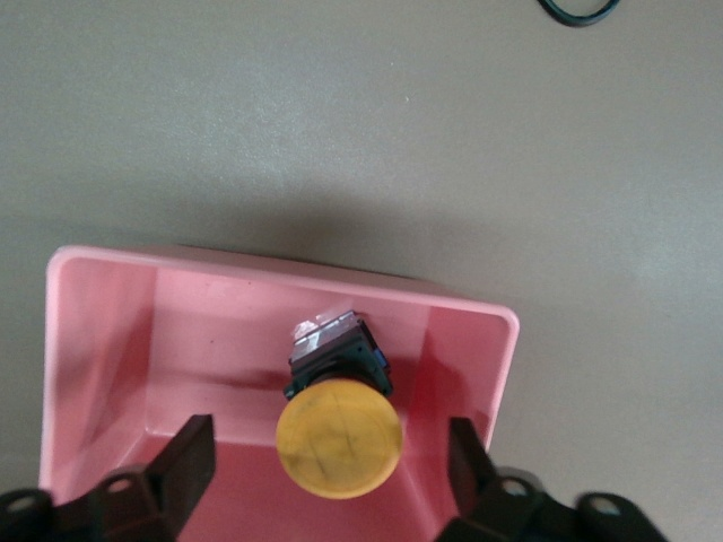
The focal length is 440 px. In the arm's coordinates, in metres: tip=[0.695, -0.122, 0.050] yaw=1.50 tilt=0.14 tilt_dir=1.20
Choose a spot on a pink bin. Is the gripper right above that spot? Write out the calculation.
Pink bin: at (102, 339)
Spot straight below the gripper: (335, 431)
Offset right in the image ≈ -0.079 m
Offset up in the image ≈ 0.040 m
Image right, in the arm's axes = (cos(yaw), sin(yaw)) = (cos(1.50), sin(1.50)) = (0.071, 0.997)
Image up, in the arm's axes = (-sin(yaw), cos(yaw)) = (-0.997, 0.071)
Move = offset right × image right + offset up × image up = -0.079 × (0.071, 0.997) + 0.040 × (-0.997, 0.071) = (-0.045, -0.076) m
New position = tip + move = (0.695, -0.122) + (-0.045, -0.076) = (0.650, -0.198) m
Distance to move = √((-0.045)² + (-0.076)²) = 0.088 m
Lined up (within 0.02 m)? 0.088 ≥ 0.02, so no
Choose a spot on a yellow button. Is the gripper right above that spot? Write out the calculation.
Yellow button: at (339, 440)
Spot straight below the gripper: (335, 431)
Offset right in the image ≈ 0.000 m
Offset up in the image ≈ 0.014 m (measured in the arm's xy plane; from this camera angle, the point appears below the landing spot)
Image right, in the arm's axes = (cos(yaw), sin(yaw)) = (cos(1.50), sin(1.50)) = (0.071, 0.997)
Image up, in the arm's axes = (-sin(yaw), cos(yaw)) = (-0.997, 0.071)
Move = offset right × image right + offset up × image up = 0.000 × (0.071, 0.997) + 0.014 × (-0.997, 0.071) = (-0.014, 0.001) m
New position = tip + move = (0.695, -0.122) + (-0.014, 0.001) = (0.681, -0.121) m
Distance to move = √((-0.014)² + 0.001²) = 0.014 m
Lined up (within 0.02 m)? 0.014 < 0.02, so yes
